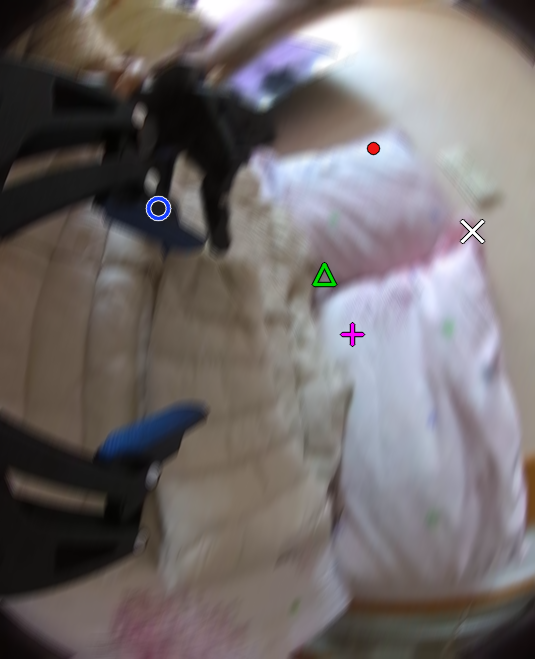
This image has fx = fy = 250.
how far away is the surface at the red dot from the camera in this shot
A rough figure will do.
Approx. 46 centimetres
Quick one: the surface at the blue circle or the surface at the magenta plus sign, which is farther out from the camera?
The surface at the magenta plus sign
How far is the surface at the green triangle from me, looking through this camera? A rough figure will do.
Approx. 45 centimetres
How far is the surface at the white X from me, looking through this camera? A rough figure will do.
Approx. 29 centimetres
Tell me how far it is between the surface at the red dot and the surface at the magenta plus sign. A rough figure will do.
Approx. 47 centimetres
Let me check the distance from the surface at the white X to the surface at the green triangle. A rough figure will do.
Approx. 29 centimetres
